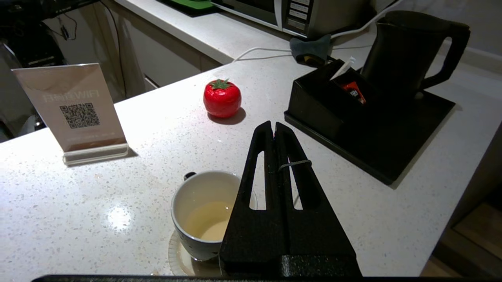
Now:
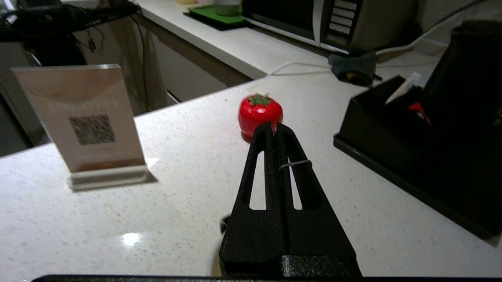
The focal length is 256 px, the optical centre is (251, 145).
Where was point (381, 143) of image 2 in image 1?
[317, 116]
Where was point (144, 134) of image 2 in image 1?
[124, 117]
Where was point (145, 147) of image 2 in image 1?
[125, 127]
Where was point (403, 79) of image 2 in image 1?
[343, 62]
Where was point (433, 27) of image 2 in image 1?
[382, 11]
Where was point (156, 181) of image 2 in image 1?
[136, 155]
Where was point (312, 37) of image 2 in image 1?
[275, 23]
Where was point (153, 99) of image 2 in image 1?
[132, 84]
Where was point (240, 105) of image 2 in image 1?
[205, 90]
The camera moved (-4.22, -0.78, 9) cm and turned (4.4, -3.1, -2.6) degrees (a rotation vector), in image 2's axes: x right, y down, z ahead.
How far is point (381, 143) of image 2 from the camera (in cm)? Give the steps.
In image 1: (317, 116)
Lens distortion: small
With the camera's turn undone = (317, 116) rotated by (-4.4, 3.1, 2.6) degrees = (332, 139)
Parallax in x = 332 − 381 = -49 px
Pixels from centre = 332 − 251 = 81 px
Depth = (focal length × move right − pixels from centre × move ahead) / parallax = (256 × (-4.22) − 81 × 9) / (-49) = (-1080.32 − 729) / (-49) = -1809.32 / (-49) = 36.9 cm
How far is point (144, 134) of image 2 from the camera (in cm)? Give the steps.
In image 1: (124, 117)
Lens distortion: small
With the camera's turn undone = (124, 117) rotated by (-4.4, 3.1, 2.6) degrees = (142, 132)
Parallax in x = 142 − 144 = -2 px, too small to triangulate
Estimated depth ≈ 43.6 cm
